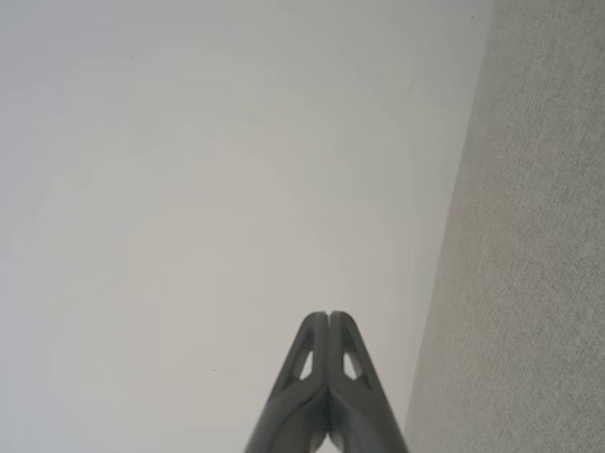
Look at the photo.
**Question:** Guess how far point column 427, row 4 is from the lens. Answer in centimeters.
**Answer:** 53.5 centimeters or so.

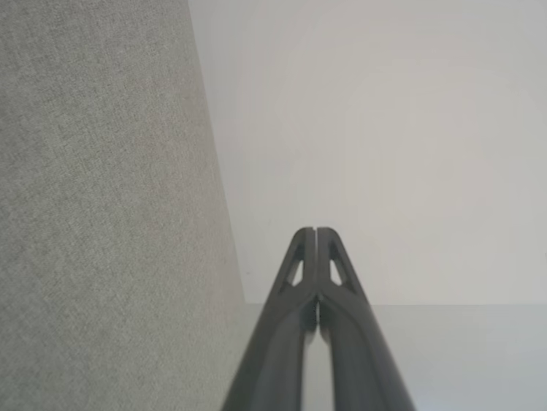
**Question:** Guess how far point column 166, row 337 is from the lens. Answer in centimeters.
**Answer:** 29.7 centimeters or so.

